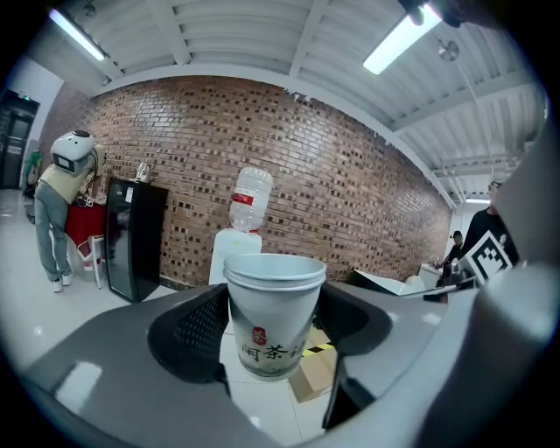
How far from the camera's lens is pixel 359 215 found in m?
1.401

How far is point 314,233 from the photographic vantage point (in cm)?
132.6

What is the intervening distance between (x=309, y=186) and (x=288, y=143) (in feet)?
1.561

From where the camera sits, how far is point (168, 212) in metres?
1.062

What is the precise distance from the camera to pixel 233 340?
0.816 metres

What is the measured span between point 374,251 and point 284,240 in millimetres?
1240

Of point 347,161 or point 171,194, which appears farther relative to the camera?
point 347,161

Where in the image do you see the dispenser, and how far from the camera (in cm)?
(234,249), 79.7 cm

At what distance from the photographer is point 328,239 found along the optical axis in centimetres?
136.3

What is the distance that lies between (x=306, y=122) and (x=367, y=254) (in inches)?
67.37

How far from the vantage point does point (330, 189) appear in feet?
4.278

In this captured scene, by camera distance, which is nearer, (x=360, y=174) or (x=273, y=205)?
(x=273, y=205)

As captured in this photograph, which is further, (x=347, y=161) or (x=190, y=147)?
(x=347, y=161)

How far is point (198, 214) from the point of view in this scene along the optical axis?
3.672 ft

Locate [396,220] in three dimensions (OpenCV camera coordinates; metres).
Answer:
(1.708, -0.048, 1.541)

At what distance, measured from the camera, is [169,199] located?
3.450ft

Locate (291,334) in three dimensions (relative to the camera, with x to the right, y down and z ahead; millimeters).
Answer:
(8, 72, 71)

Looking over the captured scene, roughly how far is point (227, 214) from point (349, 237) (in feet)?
4.348
